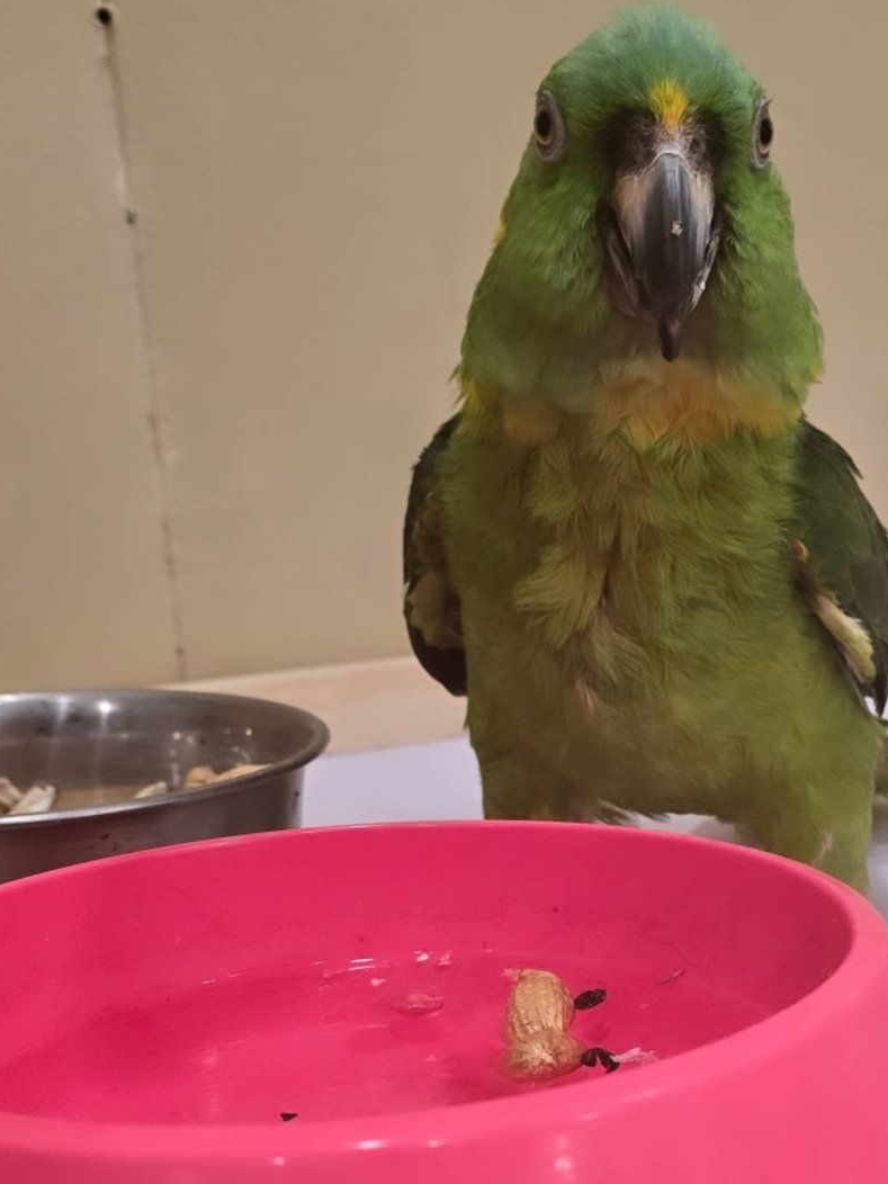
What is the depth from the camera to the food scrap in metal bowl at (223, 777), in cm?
42.0
